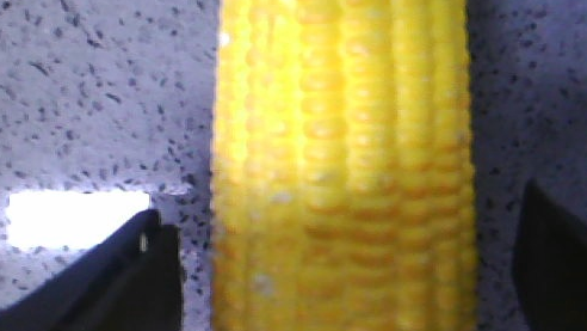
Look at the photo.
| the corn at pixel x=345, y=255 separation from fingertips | 2.1 cm |
